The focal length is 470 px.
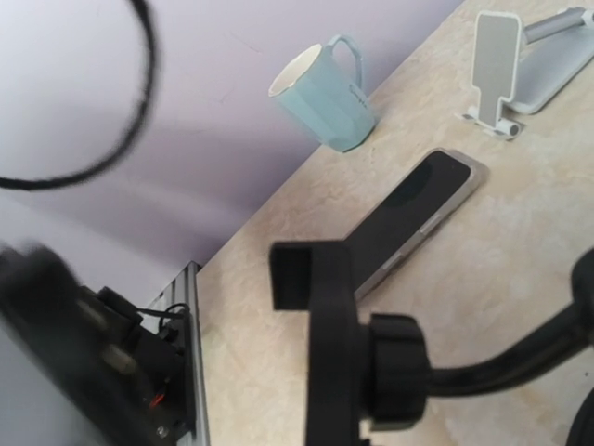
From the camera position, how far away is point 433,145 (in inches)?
17.07

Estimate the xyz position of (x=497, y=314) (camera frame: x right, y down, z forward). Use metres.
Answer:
(0.124, 0.055, 0.271)

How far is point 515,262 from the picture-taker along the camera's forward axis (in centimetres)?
28.5

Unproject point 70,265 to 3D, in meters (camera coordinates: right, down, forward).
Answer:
(-0.335, 0.064, 0.673)

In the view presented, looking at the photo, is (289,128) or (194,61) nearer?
(194,61)

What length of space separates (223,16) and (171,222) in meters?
0.30

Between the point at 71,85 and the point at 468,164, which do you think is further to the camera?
the point at 71,85

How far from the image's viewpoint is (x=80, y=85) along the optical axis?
57.0cm

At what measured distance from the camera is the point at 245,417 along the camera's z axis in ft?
1.26

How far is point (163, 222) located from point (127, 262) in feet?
0.28

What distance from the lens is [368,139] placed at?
537 millimetres

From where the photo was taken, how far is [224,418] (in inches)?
15.86

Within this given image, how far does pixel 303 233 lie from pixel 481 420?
0.31m

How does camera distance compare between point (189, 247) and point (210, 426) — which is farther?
point (189, 247)

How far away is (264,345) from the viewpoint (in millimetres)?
433

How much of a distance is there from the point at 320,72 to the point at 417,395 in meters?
0.43

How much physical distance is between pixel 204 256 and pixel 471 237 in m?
0.47

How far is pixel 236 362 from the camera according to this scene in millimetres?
448

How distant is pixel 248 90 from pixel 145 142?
0.513ft

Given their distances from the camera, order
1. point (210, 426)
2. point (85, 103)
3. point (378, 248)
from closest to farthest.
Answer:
point (378, 248) → point (210, 426) → point (85, 103)

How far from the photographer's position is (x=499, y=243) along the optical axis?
0.30m

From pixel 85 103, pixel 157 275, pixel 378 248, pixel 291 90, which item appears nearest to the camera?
pixel 378 248

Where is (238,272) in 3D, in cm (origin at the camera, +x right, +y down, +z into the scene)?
(-6.6, 6.0, 56.9)
